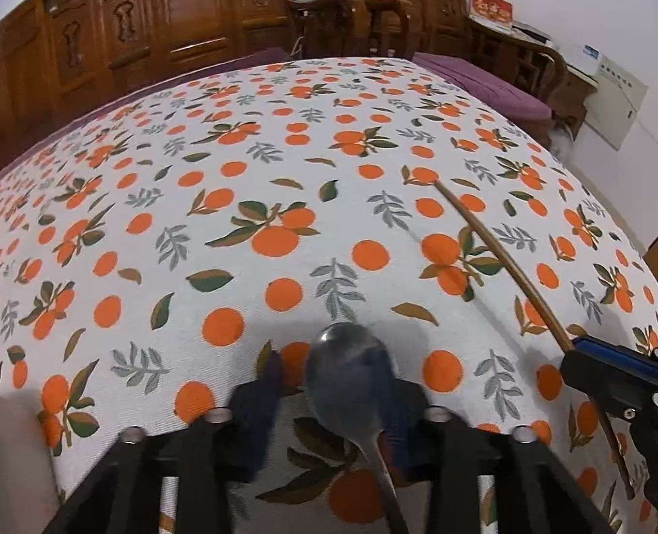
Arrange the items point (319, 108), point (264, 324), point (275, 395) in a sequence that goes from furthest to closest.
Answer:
point (319, 108)
point (264, 324)
point (275, 395)

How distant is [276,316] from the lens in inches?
5.59

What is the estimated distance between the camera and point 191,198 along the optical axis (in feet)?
0.635

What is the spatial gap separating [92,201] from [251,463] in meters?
0.259

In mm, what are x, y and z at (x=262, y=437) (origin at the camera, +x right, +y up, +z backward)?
(-20, -50, -75)

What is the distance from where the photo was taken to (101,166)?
23.3cm

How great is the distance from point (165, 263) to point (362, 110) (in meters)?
0.245

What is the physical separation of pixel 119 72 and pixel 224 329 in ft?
3.678

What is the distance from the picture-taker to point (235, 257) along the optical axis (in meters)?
0.163

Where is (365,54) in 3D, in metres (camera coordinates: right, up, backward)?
(0.074, 0.442, -0.498)

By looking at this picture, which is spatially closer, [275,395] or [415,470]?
[415,470]

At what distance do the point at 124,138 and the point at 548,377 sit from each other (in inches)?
17.57

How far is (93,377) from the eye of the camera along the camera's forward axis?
114 millimetres

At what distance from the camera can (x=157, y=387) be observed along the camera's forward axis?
116 millimetres

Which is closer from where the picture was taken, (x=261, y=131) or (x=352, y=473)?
(x=352, y=473)

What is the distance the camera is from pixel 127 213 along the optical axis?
18.7 centimetres

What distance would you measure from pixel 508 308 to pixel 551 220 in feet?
0.386

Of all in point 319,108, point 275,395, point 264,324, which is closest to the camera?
point 275,395

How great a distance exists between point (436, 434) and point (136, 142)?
0.357 meters

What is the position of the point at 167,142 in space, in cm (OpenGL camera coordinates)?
(-16.1, 12.7, -24.8)

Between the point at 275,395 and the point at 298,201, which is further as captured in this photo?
the point at 298,201

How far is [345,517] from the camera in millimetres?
88

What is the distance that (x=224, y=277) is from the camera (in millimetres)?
155
